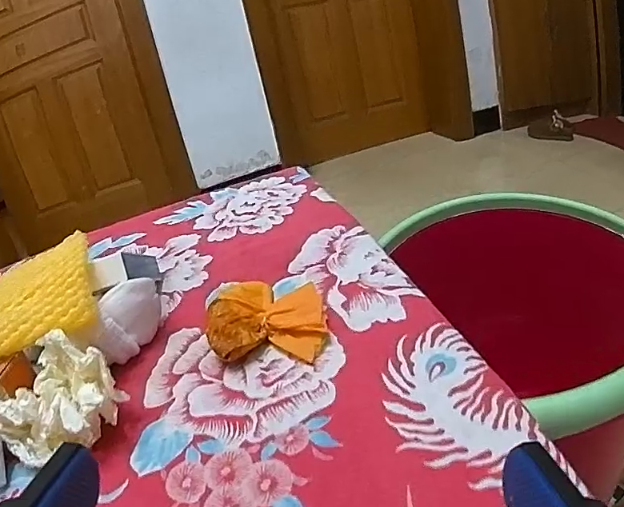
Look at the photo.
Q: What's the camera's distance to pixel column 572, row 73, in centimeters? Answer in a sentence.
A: Relative to the camera, pixel column 572, row 73 sits at a depth of 231.3 cm.
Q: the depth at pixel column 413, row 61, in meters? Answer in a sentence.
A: In this image, the depth of pixel column 413, row 61 is roughly 2.315 m.
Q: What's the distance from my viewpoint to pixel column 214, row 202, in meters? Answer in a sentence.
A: The camera is separated from pixel column 214, row 202 by 0.502 m.
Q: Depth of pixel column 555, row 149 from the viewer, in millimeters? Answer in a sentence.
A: The distance from the camera to pixel column 555, row 149 is 2006 mm.
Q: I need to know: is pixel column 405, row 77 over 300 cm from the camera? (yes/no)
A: no
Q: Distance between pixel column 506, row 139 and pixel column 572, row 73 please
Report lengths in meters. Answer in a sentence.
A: The distance from pixel column 506, row 139 to pixel column 572, row 73 is 0.690 m.
